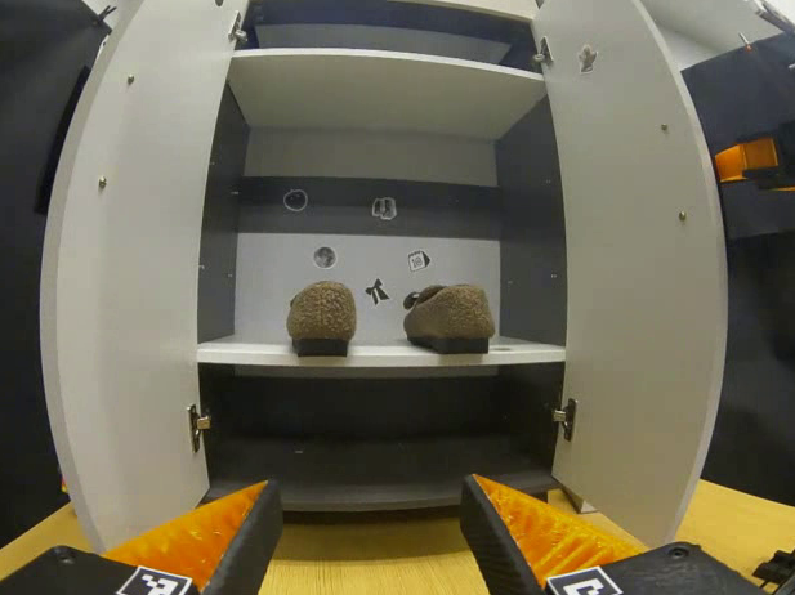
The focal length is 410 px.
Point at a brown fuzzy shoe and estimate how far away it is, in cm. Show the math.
Position in the image: (320, 322)
Edge pixels: (286, 319), (355, 317)
Apparent size = √((355 - 286)² + (319 - 317)²) = 69 px
Actual size ≈ 7.3 cm
Distance = focal length · actual size / apparent size = 410 · 7.3 / 69 = 43.4 cm
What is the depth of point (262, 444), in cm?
62.2
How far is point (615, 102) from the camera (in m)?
0.365
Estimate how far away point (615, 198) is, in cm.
39.5
